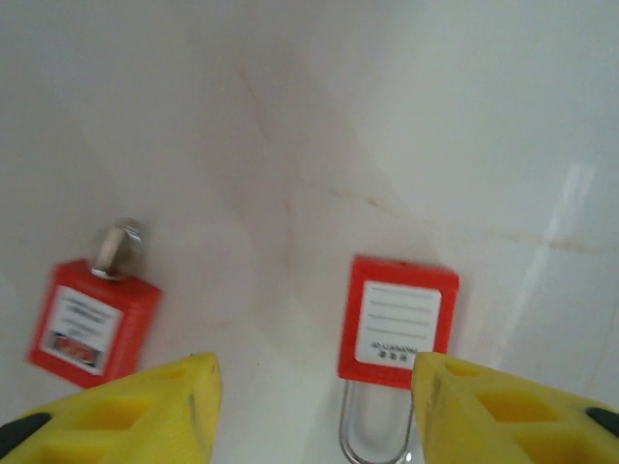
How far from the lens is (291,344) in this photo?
16.3cm

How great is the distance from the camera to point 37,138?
0.168m

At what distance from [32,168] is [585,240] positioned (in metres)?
0.235

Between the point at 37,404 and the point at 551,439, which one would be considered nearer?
the point at 551,439

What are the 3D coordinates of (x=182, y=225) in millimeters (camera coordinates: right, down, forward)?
(-55, -2, 164)

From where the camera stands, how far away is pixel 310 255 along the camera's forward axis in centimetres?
15.8

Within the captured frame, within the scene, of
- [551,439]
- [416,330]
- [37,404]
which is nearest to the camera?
[551,439]

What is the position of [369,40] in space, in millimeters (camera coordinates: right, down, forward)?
(24, -75, 149)

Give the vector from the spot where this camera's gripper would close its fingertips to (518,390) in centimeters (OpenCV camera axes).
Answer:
(3.7, -0.5, -2.3)

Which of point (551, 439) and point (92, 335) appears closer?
point (551, 439)

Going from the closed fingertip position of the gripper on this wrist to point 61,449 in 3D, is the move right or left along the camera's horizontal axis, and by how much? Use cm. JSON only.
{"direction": "left", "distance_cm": 4.0}

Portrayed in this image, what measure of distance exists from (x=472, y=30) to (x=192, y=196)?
129mm

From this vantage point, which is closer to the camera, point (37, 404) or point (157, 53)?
point (157, 53)

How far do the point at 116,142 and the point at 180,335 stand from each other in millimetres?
89

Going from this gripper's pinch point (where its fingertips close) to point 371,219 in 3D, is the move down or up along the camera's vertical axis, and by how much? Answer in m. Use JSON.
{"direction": "up", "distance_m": 0.040}

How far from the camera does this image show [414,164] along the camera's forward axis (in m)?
0.151

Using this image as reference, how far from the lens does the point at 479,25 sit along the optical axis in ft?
0.471

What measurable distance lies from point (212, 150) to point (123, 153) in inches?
1.59

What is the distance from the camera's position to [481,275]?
15.1 cm

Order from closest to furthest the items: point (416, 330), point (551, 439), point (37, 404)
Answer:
point (551, 439) < point (416, 330) < point (37, 404)

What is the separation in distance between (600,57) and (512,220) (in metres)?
0.067

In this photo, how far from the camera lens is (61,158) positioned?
0.168 m

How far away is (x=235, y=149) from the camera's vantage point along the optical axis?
6.23 inches

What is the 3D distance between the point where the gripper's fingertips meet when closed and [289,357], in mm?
73

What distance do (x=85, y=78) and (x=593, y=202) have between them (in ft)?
0.702

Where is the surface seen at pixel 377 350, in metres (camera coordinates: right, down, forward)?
(0.025, 0.044, 0.139)

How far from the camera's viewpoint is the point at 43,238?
0.172 meters
